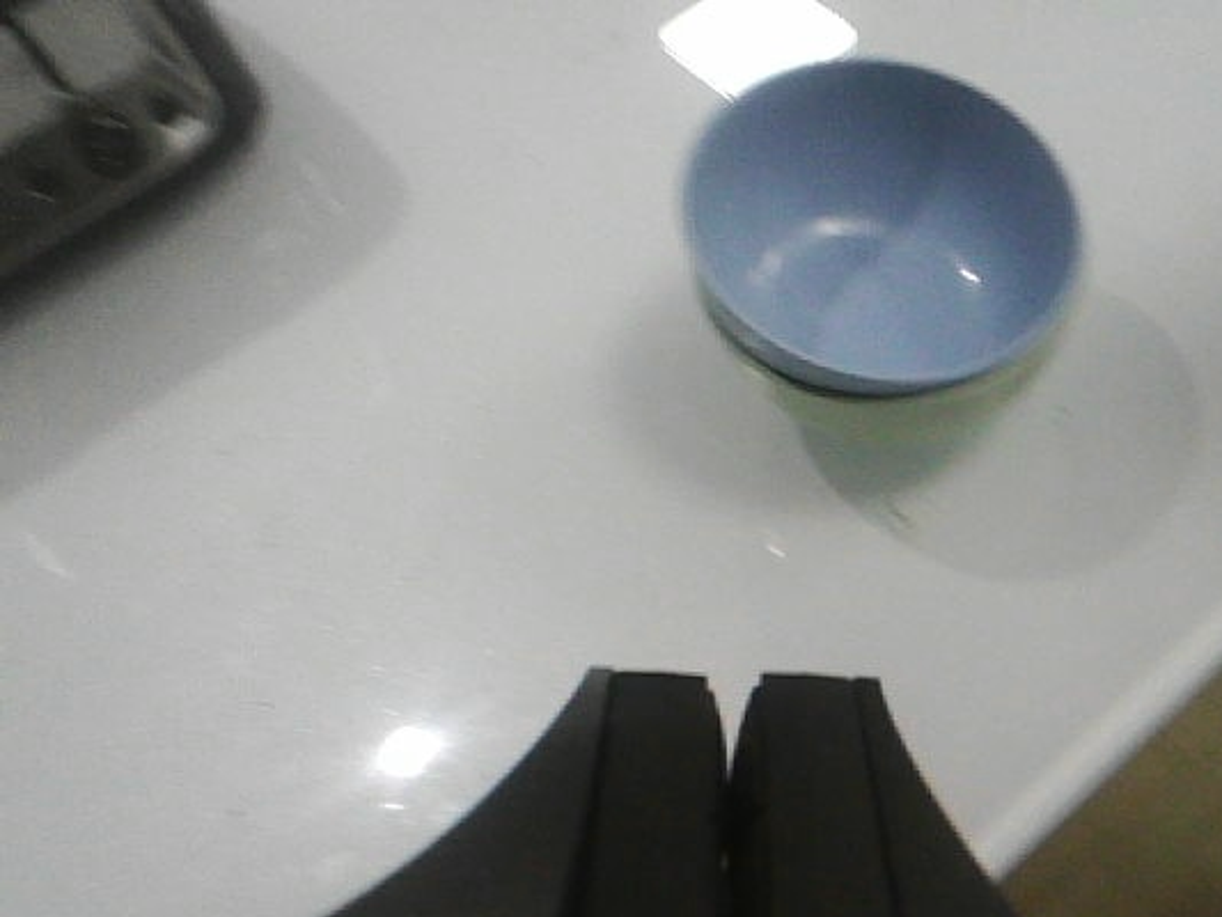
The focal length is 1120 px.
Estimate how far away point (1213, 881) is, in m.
1.041
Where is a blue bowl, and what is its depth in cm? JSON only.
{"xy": [883, 228], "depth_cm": 43.4}
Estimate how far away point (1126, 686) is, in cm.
35.3
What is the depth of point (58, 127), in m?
0.487
